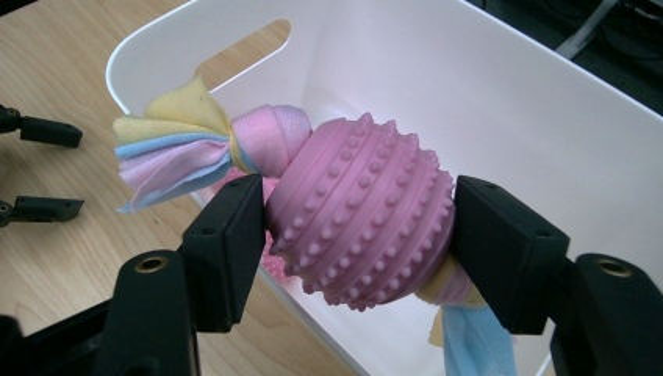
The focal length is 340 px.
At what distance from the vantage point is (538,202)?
227 mm

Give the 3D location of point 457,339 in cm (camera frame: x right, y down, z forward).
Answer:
(3.6, 4.3, 9.6)

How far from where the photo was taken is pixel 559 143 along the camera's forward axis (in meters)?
0.20

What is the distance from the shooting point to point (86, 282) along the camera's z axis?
259mm

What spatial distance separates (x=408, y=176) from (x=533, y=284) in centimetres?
3.7

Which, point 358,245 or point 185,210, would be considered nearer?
point 358,245

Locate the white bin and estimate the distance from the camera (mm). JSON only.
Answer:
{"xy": [563, 133], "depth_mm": 192}

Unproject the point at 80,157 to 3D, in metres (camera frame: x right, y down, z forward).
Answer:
(-0.229, -0.029, 0.309)

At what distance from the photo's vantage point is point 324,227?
0.282 feet

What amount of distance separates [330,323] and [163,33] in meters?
0.22

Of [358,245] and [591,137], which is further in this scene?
[591,137]

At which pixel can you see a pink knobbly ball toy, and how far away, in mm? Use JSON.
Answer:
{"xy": [360, 212], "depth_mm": 85}

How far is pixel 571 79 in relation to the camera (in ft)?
0.57

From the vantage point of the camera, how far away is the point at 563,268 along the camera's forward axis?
70mm

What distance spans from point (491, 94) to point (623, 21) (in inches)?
70.35

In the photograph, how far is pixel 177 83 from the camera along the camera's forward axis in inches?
7.94

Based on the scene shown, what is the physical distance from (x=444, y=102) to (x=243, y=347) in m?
0.23

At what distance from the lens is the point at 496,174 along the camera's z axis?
0.24 metres
